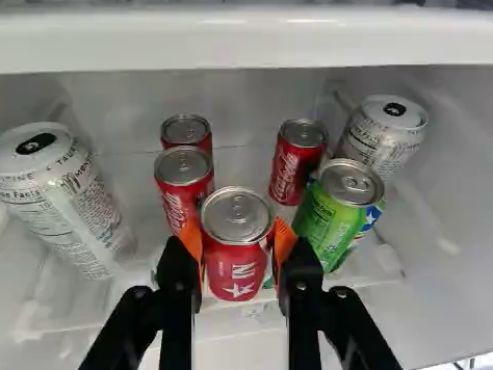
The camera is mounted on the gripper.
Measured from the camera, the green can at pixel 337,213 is 197mm away.
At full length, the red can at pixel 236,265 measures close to 82mm.
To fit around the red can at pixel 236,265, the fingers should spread 43mm.
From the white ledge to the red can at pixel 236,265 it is 125mm.
